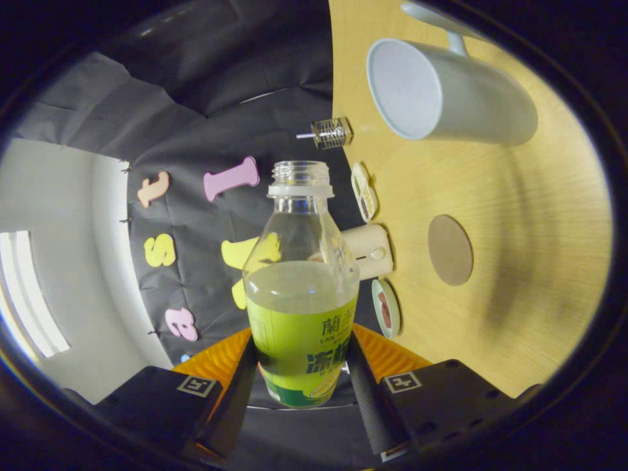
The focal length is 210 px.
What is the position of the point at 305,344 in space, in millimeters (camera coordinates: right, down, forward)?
(-3, 56, 83)

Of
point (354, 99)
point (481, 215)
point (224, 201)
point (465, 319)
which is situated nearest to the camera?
point (481, 215)

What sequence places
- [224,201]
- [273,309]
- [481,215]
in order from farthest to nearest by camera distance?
[224,201]
[481,215]
[273,309]

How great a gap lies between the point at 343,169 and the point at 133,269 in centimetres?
139.5

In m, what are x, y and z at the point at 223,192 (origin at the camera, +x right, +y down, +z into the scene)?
(-0.407, -0.225, 0.874)

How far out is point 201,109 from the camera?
0.765 m

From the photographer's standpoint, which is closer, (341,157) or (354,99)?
(354,99)

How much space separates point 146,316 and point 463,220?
1.597 metres

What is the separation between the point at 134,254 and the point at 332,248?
1409 mm

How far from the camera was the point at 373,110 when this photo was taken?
359mm

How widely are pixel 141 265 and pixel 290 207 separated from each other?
4.383 feet

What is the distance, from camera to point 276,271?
8.5cm

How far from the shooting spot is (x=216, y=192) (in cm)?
87.7

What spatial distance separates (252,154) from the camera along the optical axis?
33.53 inches

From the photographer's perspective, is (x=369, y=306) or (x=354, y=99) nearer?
(x=354, y=99)

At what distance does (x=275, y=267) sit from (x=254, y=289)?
14mm

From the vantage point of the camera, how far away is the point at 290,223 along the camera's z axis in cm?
9.2

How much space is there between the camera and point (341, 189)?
0.796 meters

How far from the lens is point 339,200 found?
2.607 ft

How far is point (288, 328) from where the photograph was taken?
0.081 metres

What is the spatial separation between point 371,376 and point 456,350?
1.018ft

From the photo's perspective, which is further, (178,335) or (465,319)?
(178,335)

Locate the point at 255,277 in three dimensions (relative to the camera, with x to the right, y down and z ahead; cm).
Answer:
(-2.5, 2.0, 8.7)
